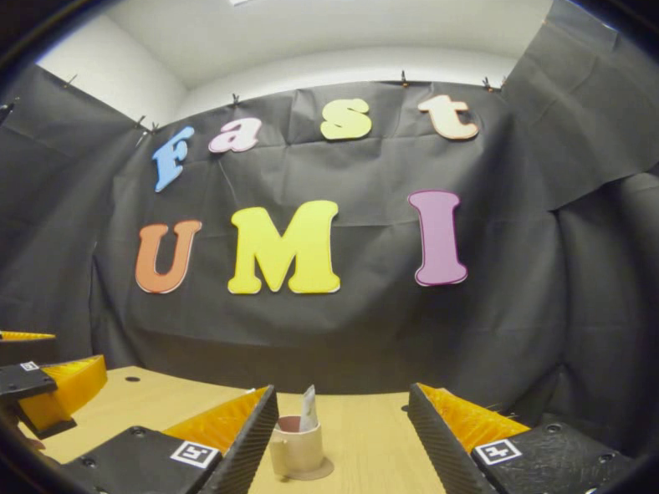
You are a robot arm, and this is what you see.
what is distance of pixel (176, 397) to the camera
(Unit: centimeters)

about 56.7 cm

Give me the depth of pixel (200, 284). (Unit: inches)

about 32.8 in

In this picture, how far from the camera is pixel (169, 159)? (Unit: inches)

about 44.4 in

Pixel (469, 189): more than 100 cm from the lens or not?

no

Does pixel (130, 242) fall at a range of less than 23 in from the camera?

no

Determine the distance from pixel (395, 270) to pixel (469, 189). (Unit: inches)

about 15.8 in

